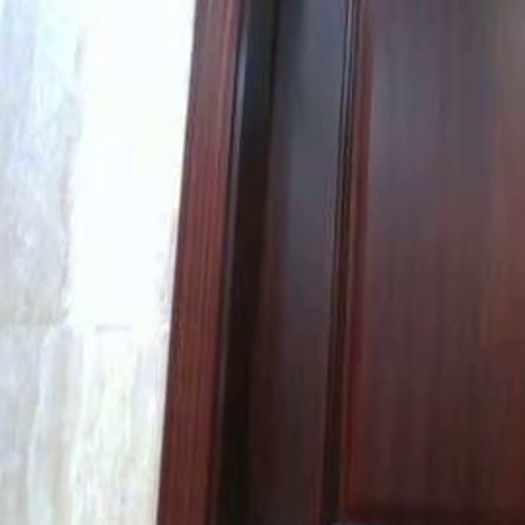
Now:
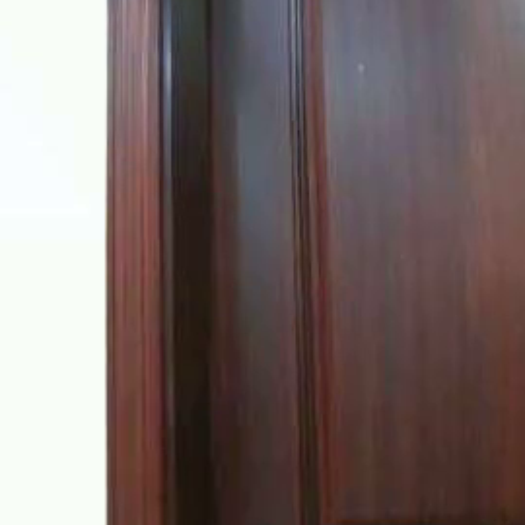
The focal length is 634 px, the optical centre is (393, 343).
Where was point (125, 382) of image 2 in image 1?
[183, 353]
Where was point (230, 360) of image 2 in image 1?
[271, 348]
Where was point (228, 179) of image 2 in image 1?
[281, 191]
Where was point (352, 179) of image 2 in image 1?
[390, 208]
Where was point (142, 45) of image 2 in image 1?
[220, 67]
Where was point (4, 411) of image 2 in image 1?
[74, 364]
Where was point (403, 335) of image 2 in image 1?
[423, 348]
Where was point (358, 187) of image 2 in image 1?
[394, 215]
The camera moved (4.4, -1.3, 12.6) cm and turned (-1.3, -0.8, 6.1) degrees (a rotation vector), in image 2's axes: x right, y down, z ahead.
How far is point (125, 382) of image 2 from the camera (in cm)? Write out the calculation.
Same point in image 1: (183, 353)
Lens distortion: small, but non-square pixels can throw off triangulation
Estimated depth ~ 76.0 cm
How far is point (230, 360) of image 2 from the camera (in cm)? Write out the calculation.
Same point in image 1: (271, 348)
Lens distortion: small
With the camera's turn undone = (271, 348) rotated by (1.3, 0.8, -6.1) degrees = (281, 346)
Parallax in x = 281 - 230 = 51 px
Pixels from centre = 281 - 393 = -112 px
Depth = (focal length * move right - pixels from centre * move ahead) / parallax = (634 * 4.4 - (-112) * 12.6) / 51 = (2789.6 - (-1411.2)) / 51 = 4200.8 / 51 = 82.4 cm
